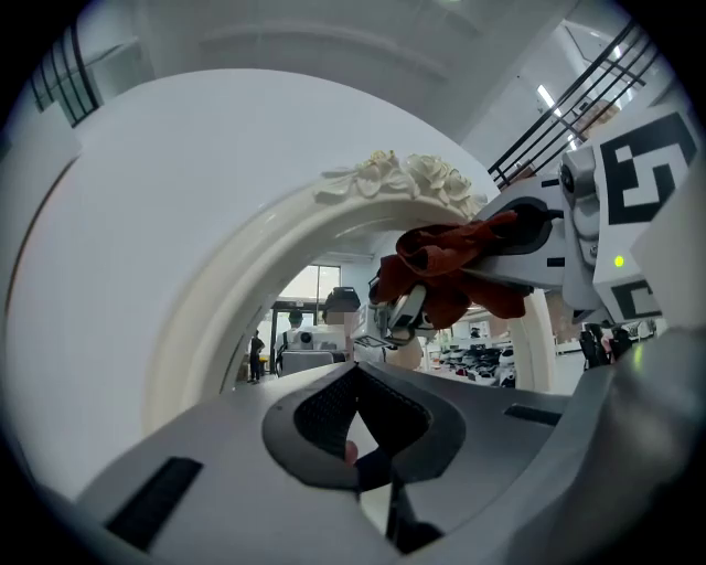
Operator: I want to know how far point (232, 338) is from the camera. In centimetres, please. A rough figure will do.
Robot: 9 centimetres or so.
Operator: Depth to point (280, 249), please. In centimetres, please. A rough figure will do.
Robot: Roughly 11 centimetres.
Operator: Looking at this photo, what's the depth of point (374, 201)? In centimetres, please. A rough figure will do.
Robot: 15 centimetres or so.
